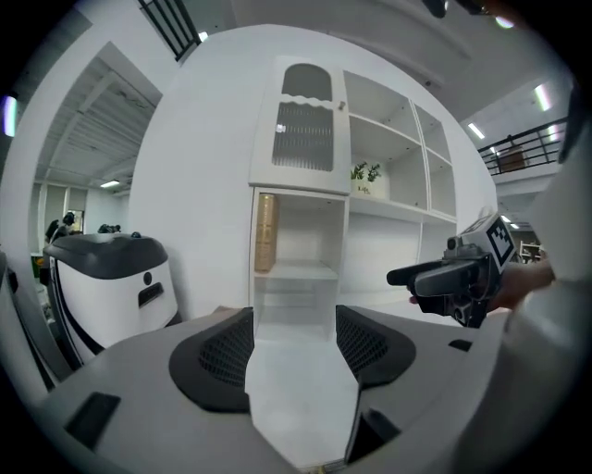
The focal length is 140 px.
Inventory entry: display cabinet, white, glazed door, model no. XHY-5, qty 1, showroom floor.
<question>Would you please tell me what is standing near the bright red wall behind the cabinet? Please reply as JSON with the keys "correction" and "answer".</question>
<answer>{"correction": "The wall behind the cabinet is white, not red", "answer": "A white machine with a dark top stands near the wall, on the left"}</answer>
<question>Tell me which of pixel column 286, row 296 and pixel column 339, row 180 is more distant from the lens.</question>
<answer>pixel column 286, row 296</answer>
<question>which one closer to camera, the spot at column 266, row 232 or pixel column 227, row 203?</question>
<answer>the spot at column 266, row 232</answer>
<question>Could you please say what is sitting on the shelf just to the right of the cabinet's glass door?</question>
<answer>It is a small green plant in a pale pot.</answer>
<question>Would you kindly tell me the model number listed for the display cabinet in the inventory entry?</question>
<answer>The model number listed for the display cabinet is XHY-5.</answer>
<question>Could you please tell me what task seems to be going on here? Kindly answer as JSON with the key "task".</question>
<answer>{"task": "A hand-held or robotic gripper is being positioned in front of a shelving unit, perhaps to pick up or place an item"}</answer>
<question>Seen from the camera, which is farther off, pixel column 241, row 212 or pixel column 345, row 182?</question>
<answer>pixel column 241, row 212</answer>
